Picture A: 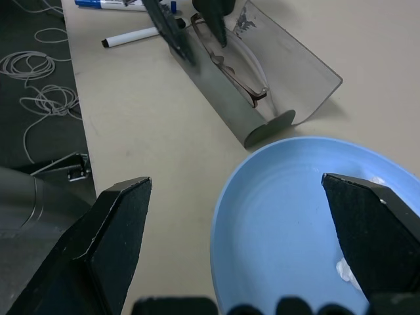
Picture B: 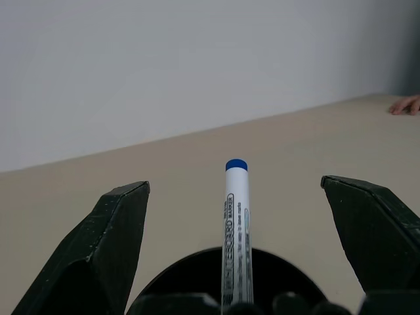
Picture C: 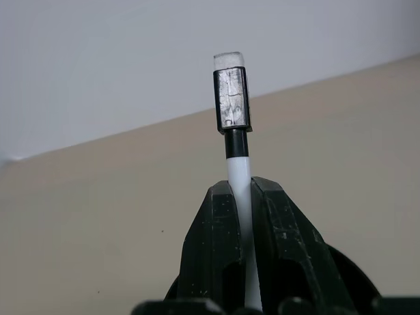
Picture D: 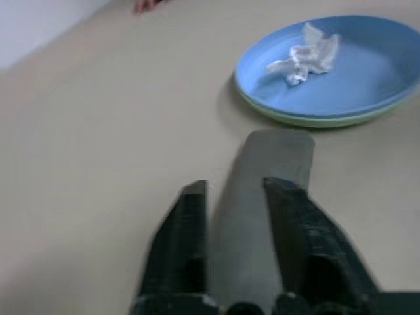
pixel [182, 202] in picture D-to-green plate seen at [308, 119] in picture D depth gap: 0.14 metres
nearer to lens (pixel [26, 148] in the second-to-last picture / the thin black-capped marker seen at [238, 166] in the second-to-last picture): the thin black-capped marker seen at [238, 166] in the second-to-last picture
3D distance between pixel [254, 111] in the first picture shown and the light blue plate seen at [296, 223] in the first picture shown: 0.10 metres
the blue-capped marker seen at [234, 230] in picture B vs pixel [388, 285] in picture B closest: pixel [388, 285] in picture B
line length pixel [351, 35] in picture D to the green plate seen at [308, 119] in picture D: 0.15 metres
